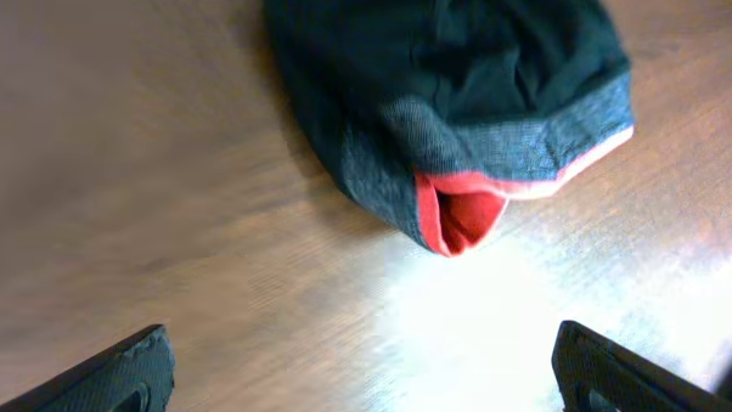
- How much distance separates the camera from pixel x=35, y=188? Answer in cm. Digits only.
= 15.6
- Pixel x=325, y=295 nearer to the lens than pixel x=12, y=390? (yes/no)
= No
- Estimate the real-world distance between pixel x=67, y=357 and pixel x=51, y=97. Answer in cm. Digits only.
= 10.6
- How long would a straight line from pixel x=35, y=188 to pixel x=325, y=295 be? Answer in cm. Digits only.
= 13.2
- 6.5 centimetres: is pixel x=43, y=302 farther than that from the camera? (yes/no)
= Yes
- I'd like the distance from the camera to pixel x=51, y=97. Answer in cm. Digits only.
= 16.2
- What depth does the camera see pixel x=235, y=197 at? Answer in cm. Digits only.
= 19.0
